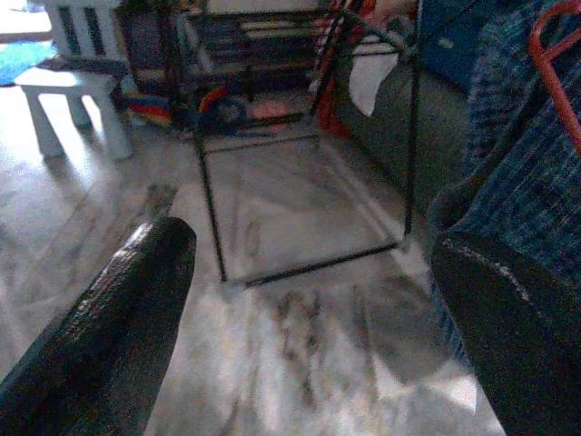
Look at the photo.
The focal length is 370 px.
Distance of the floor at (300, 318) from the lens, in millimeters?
Around 909 millimeters.
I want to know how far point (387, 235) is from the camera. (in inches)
Estimated at 44.6 inches.
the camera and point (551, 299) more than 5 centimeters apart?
yes
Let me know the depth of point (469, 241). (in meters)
Roughly 0.088 meters.
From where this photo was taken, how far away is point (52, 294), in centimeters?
Maybe 90.4 centimeters.
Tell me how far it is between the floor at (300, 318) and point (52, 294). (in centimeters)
About 61.3 centimeters.
